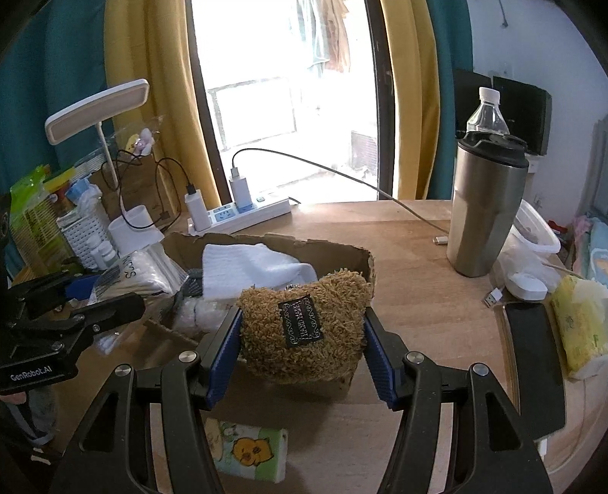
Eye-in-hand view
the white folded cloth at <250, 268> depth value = 20 cm.
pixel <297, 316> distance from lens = 10 cm.
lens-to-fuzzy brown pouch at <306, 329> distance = 10 cm.
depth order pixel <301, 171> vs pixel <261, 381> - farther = Pixel <301, 171>.
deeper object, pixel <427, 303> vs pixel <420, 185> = Pixel <420, 185>.
